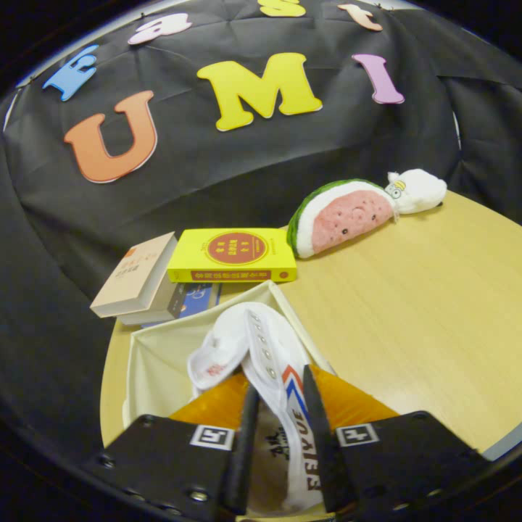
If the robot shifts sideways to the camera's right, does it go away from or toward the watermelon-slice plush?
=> toward
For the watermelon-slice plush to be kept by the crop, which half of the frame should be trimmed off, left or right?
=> left
